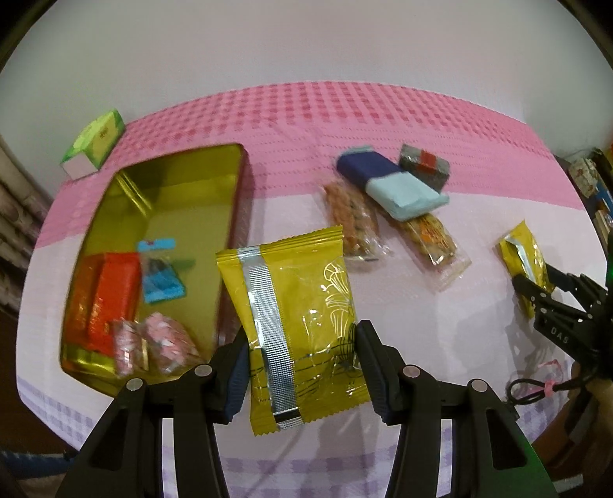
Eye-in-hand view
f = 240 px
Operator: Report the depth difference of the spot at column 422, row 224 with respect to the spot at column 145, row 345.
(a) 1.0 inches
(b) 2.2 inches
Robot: (b) 2.2 inches
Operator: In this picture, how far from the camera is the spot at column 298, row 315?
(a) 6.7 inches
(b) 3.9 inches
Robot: (b) 3.9 inches
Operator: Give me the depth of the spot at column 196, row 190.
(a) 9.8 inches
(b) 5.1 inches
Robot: (a) 9.8 inches
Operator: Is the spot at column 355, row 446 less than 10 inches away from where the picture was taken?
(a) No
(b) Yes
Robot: (b) Yes
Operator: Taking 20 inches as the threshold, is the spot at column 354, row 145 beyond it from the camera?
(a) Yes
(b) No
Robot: (b) No
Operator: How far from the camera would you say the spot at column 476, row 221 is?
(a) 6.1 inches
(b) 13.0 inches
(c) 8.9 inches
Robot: (c) 8.9 inches
